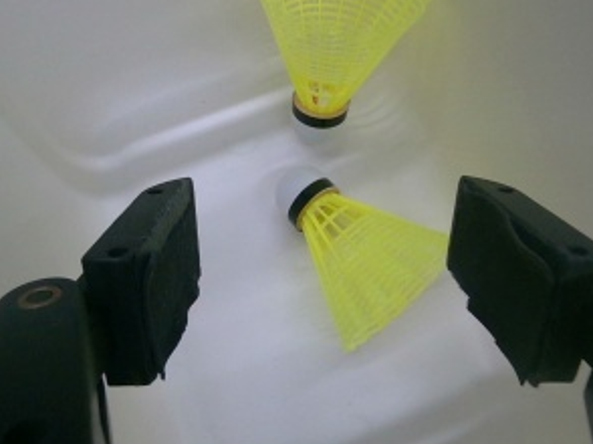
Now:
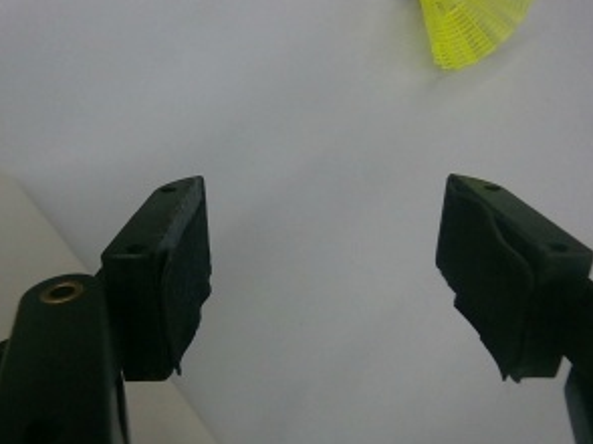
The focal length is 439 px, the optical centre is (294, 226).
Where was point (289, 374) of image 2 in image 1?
hidden
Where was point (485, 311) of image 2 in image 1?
on the gripper
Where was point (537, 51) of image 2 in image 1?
out of view
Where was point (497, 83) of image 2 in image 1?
out of view
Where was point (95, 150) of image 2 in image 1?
[447, 39]
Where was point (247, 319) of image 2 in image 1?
hidden
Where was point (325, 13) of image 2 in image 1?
out of view
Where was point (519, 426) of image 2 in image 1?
out of view
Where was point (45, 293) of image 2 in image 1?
on the gripper
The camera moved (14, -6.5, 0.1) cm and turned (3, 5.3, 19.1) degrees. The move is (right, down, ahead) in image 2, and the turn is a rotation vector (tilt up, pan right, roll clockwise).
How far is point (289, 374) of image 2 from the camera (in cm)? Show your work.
Same point in image 1: hidden, so can't triangulate
Depth ~ 22.9 cm
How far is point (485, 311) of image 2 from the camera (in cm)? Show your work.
Same point in image 1: it moves with the camera, so can't triangulate
Depth ~ 8.9 cm
